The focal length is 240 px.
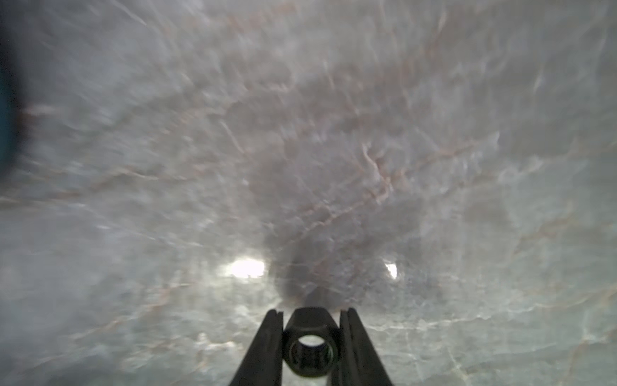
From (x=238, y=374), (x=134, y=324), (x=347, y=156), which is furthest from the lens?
(x=134, y=324)

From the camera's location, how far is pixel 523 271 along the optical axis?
9.9 cm

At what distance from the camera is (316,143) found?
9.1cm

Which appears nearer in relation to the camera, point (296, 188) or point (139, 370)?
point (296, 188)

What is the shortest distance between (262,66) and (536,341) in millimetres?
158

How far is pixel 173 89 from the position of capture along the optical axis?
0.292ft

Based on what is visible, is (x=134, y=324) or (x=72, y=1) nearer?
(x=72, y=1)

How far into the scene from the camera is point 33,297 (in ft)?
0.370

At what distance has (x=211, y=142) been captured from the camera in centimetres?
9.3

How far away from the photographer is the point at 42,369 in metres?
0.122

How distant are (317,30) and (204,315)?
121mm

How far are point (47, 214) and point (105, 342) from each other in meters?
0.062

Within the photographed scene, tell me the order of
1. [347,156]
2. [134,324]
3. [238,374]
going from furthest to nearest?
1. [134,324]
2. [347,156]
3. [238,374]

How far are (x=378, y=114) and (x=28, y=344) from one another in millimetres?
195

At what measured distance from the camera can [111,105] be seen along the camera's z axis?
0.091m

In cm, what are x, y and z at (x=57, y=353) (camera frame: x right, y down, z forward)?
(-12.7, 7.5, 12.0)

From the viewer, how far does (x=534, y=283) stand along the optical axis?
0.100 m

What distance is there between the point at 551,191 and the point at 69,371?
0.765 ft

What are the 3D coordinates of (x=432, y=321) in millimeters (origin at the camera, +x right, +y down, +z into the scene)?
(54, 53, 106)

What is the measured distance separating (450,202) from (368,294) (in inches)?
1.93

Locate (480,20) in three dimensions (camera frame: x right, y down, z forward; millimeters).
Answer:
(58, -54, 80)

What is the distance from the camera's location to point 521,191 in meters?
0.092

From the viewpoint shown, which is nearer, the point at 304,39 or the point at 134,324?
the point at 304,39
